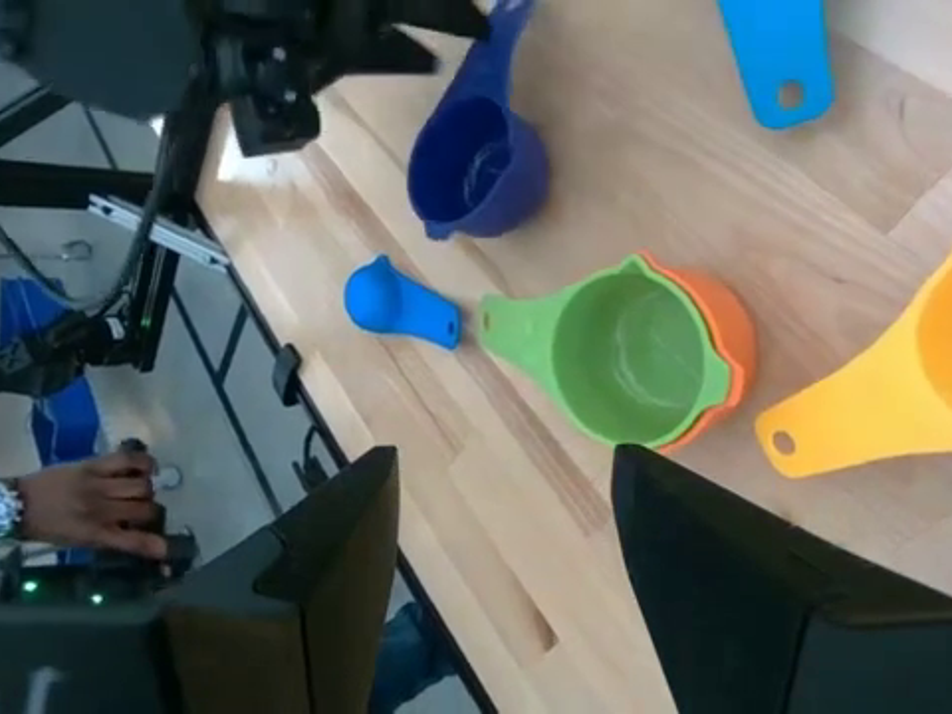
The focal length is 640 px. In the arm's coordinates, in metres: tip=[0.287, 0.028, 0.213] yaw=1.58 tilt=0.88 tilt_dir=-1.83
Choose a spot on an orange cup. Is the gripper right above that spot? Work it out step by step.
Orange cup: pixel (730, 371)
Spot straight below the gripper: (860, 362)
Gap right in the picture ≈ -0.038 m
Gap up in the picture ≈ -0.008 m
Picture right, in the arm's axes = (cos(yaw), sin(yaw)) = (cos(1.58), sin(1.58)) = (-0.009, 1.000)
Picture up, in the arm's axes = (-sin(yaw), cos(yaw)) = (-1.000, -0.009)
Move = gap right × picture right + gap up × picture up = -0.038 × (-0.009, 1.000) + (-0.008) × (-1.000, -0.009) = (0.008, -0.038) m
New position = tip + move = (0.287, 0.028) + (0.008, -0.038) = (0.295, -0.010) m
Distance to move = √(0.008² + (-0.038)²) = 0.039 m
Lined up (within 0.02 m)? 0.039 ≥ 0.02, so no
